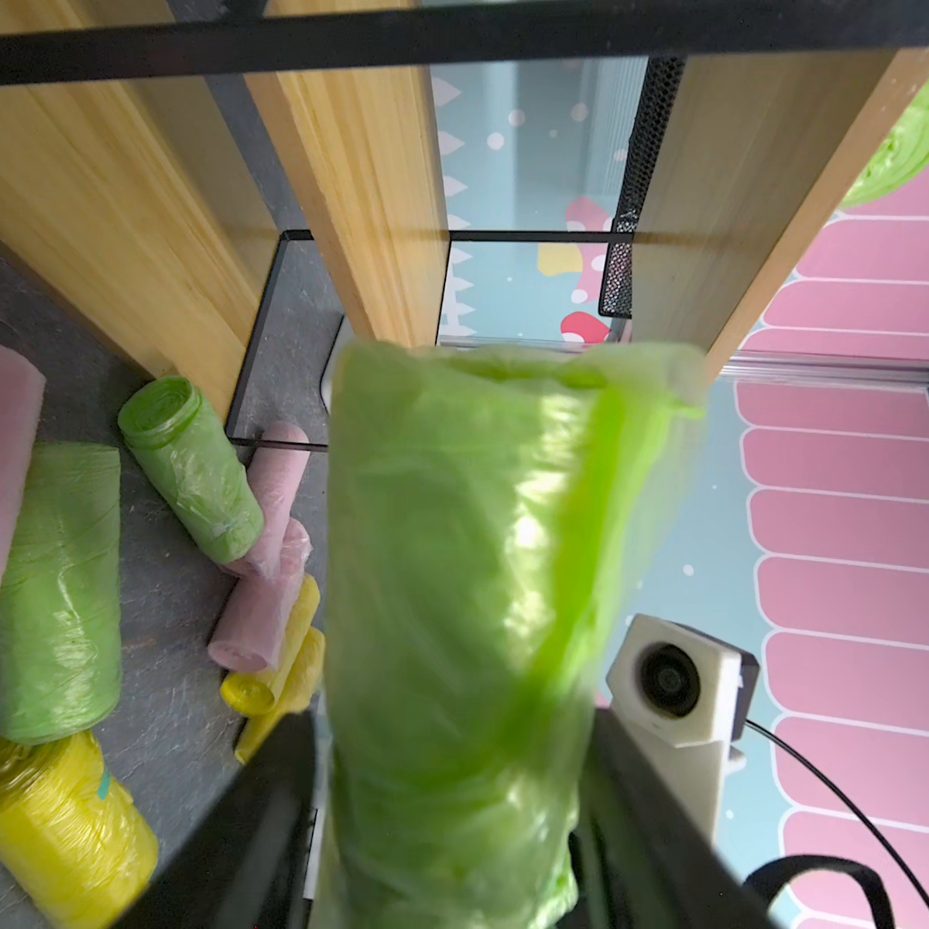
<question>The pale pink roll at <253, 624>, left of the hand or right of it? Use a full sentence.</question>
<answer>Compared with the jaws, the pale pink roll at <253, 624> is off to the left.</answer>
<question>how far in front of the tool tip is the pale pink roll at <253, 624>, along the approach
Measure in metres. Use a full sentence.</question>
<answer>The forward offset of the pale pink roll at <253, 624> from the gripper's fingertips along the tool axis is 0.267 m.</answer>
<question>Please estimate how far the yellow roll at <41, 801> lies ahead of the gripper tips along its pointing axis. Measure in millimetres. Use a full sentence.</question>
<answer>The axial distance from the jaws to the yellow roll at <41, 801> is 84 mm.</answer>
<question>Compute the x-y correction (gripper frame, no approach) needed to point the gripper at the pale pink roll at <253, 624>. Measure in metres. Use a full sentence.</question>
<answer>To center the pale pink roll at <253, 624> on the tool axis, the gripper moves 0.156 m to the left and 0.233 m down.</answer>
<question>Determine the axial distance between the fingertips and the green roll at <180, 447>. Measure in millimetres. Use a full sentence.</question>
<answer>Along the tool axis, the green roll at <180, 447> sits beyond the tool tip by 229 mm.</answer>
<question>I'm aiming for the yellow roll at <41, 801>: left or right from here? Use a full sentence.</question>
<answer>The yellow roll at <41, 801> is positioned to the gripper's left.</answer>
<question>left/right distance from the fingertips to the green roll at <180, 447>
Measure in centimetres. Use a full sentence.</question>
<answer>To be in line with the green roll at <180, 447>, the fingertips should slide 16.1 cm to the left.</answer>
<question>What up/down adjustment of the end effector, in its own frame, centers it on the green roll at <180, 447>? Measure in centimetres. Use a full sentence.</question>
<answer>The up/down offset of the green roll at <180, 447> from the tool axis, in the gripper frame, is 5.7 cm down.</answer>
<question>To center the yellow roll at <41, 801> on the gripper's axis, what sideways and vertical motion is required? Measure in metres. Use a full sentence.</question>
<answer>Aligning the claw with the yellow roll at <41, 801> in the end effector's frame takes 0.184 m to the left and 0.157 m down.</answer>
